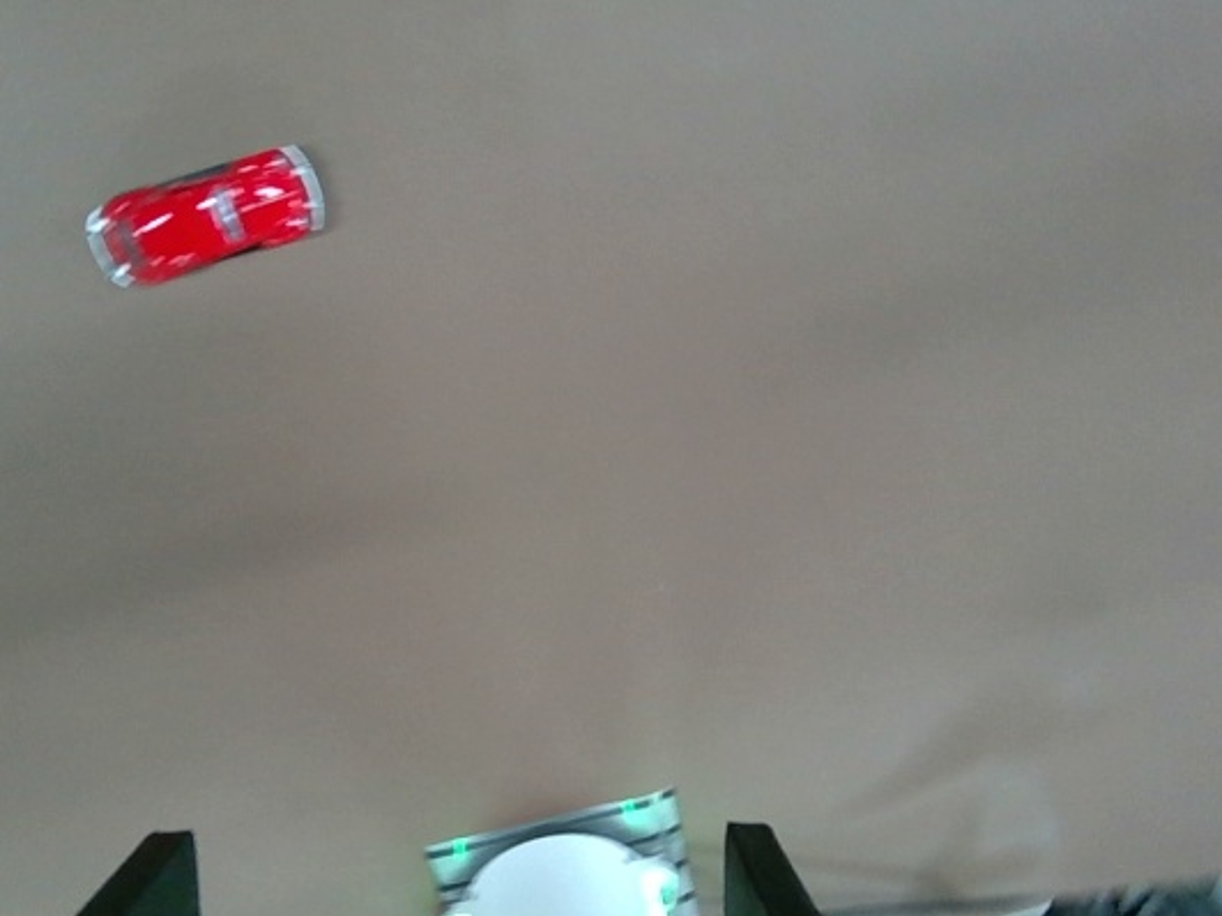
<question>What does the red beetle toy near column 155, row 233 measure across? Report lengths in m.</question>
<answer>0.04</answer>
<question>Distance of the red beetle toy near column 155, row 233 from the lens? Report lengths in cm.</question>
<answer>45</answer>
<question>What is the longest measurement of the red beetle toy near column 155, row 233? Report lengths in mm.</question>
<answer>127</answer>
